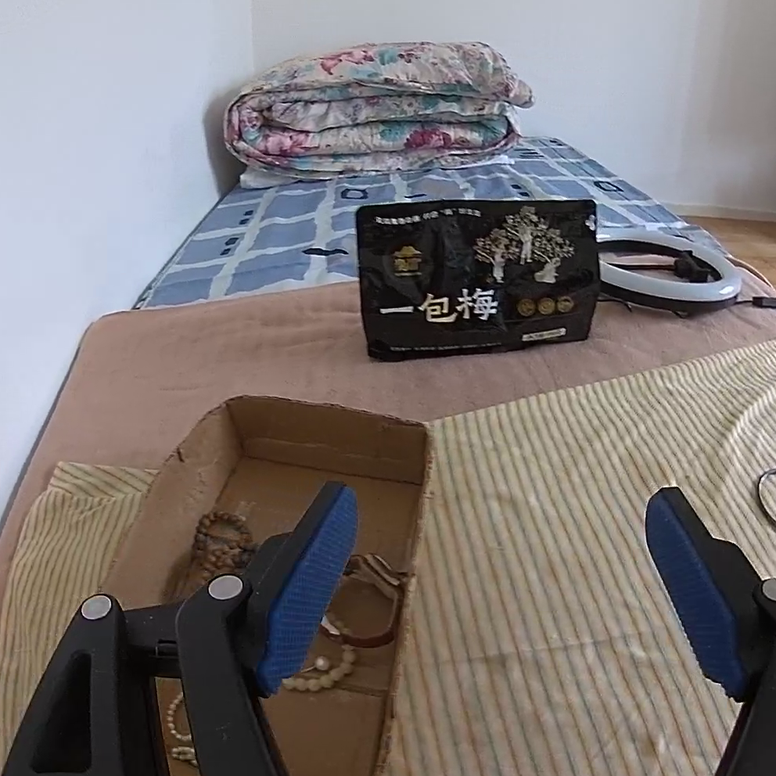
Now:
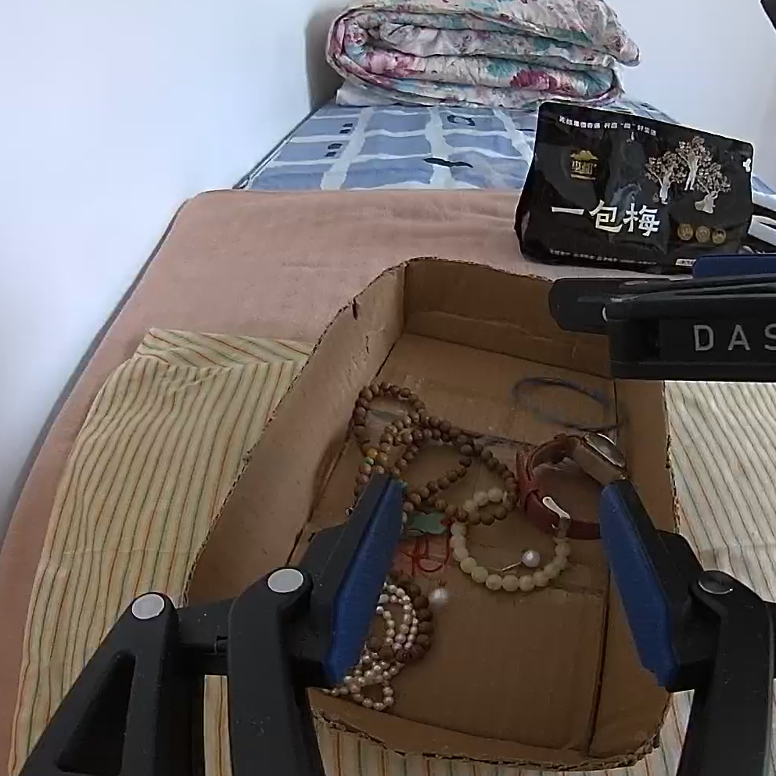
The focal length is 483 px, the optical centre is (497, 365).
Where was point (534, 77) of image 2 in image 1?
[427, 136]
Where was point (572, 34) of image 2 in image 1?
[458, 87]
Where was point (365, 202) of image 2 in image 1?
[237, 314]
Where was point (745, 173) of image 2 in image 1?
[590, 231]
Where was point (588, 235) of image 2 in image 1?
[424, 329]
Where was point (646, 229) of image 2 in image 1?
[483, 313]
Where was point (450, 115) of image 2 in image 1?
[346, 189]
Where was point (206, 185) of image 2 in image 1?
[109, 304]
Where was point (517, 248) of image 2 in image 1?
[364, 348]
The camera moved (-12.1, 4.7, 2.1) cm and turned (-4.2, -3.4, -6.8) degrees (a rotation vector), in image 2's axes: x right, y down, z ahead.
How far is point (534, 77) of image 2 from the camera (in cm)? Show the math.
Same point in image 1: (427, 136)
Lens distortion: too large to triangulate
Depth ≈ 100.0 cm
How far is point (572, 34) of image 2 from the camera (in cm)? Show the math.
Same point in image 1: (458, 87)
Lens distortion: too large to triangulate
Depth ≈ 90.6 cm
